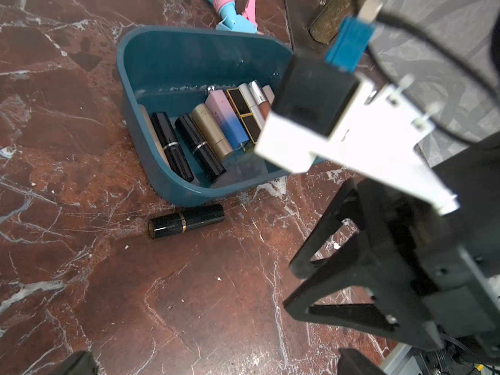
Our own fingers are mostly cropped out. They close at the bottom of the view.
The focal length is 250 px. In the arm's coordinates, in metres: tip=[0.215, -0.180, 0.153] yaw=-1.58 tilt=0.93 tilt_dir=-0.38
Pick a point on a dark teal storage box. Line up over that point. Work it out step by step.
Dark teal storage box: pixel (153, 50)
Spot straight below the gripper: (142, 343)
Gap right in the picture ≈ -0.024 m (measured in the arm's xy plane; from this camera angle, the point appears right of the landing spot)
Gap up in the picture ≈ 0.253 m
Picture right, in the arm's axes = (cos(yaw), sin(yaw)) = (cos(-1.58), sin(-1.58)) = (-0.009, -1.000)
Picture up, in the arm's axes = (-sin(yaw), cos(yaw)) = (1.000, -0.009)
Move = gap right · picture right + gap up · picture up = -0.024 · (-0.009, -1.000) + 0.253 · (1.000, -0.009) = (0.253, 0.022) m
Goal = tip + move = (0.215, -0.180) + (0.253, 0.022) = (0.468, -0.158) m
Length of the move = √(0.253² + 0.022²) = 0.254 m
Lined up before the move (within 0.02 m)? 0.254 ≥ 0.02, so no
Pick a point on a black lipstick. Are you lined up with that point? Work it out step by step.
Black lipstick: pixel (186, 225)
Spot straight below the gripper: (142, 343)
Gap right in the picture ≈ 0.029 m
Gap up in the picture ≈ 0.098 m
Picture right, in the arm's axes = (cos(yaw), sin(yaw)) = (cos(-1.58), sin(-1.58)) = (-0.009, -1.000)
Picture up, in the arm's axes = (-sin(yaw), cos(yaw)) = (1.000, -0.009)
Move = gap right · picture right + gap up · picture up = 0.029 · (-0.009, -1.000) + 0.098 · (1.000, -0.009) = (0.098, -0.030) m
Goal = tip + move = (0.215, -0.180) + (0.098, -0.030) = (0.313, -0.210) m
Length of the move = √(0.098² + (-0.030)²) = 0.102 m
Lined up (within 0.02 m)? 0.102 ≥ 0.02, so no
